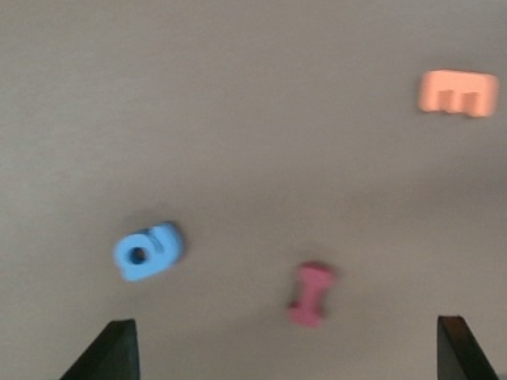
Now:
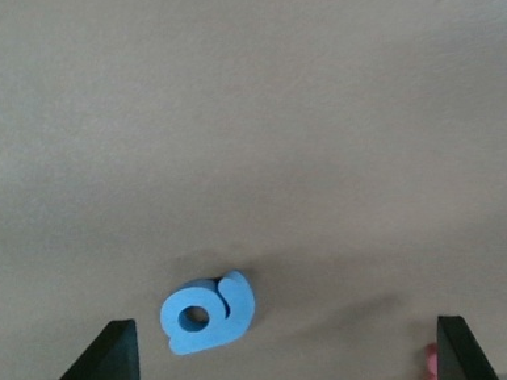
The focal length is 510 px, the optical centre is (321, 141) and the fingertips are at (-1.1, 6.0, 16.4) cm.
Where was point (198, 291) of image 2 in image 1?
[139, 236]
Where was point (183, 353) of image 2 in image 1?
[131, 279]
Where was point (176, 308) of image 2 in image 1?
[124, 249]
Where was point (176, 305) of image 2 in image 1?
[124, 247]
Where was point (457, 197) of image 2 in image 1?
[306, 157]
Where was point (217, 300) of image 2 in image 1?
[153, 242]
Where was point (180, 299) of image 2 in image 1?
[127, 243]
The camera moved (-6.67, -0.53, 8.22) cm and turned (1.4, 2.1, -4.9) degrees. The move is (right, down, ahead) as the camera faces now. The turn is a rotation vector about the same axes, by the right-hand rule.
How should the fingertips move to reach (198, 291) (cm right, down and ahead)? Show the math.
In image 1: (139, 236)
Lens distortion: small
Without the rotation = (139, 236) rotated by (-1.4, -2.1, 4.9) degrees = (109, 233)
Parallax in x = 109 - 198 = -89 px
Pixels from centre = 109 - 321 = -212 px
Depth = (focal length * move right - pixels from centre * move ahead) / parallax = (510 * (-6.67) - (-212) * 8.22) / (-89) = (-3401.7 - (-1742.64)) / (-89) = -1659.06 / (-89) = 18.6 cm
Right of the camera = (x - centre x) * depth / focal length = (198 - 321) * 18.6 / 510 = -4.5 cm
Down from the camera = (y - centre y) * depth / focal length = (291 - 141) * 18.6 / 510 = 5.5 cm
From the fingertips = (right, down, depth) - fingertips = (-4.5, 5.5, 18.6) - (-1.1, 6.0, 16.4) = (-3.4, -0.5, 2.2) cm
Between the fingers? no
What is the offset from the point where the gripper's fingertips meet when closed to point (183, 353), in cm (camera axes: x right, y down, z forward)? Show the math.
In image 1: (131, 279)
Lens distortion: small
Without the rotation = (131, 279) rotated by (-1.4, -2.1, 4.9) degrees = (96, 277)
Parallax in x = 96 - 183 = -87 px
Pixels from centre = 96 - 321 = -225 px
Depth = (focal length * move right - pixels from centre * move ahead) / parallax = (510 * (-6.67) - (-225) * 8.22) / (-87) = (-3401.7 - (-1849.5)) / (-87) = -1552.2 / (-87) = 17.8 cm
Right of the camera = (x - centre x) * depth / focal length = (183 - 321) * 17.8 / 510 = -4.8 cm
Down from the camera = (y - centre y) * depth / focal length = (353 - 141) * 17.8 / 510 = 7.4 cm
From the fingertips = (right, down, depth) - fingertips = (-4.8, 7.4, 17.8) - (-1.1, 6.0, 16.4) = (-3.7, 1.4, 1.4) cm
Between the fingers? maybe
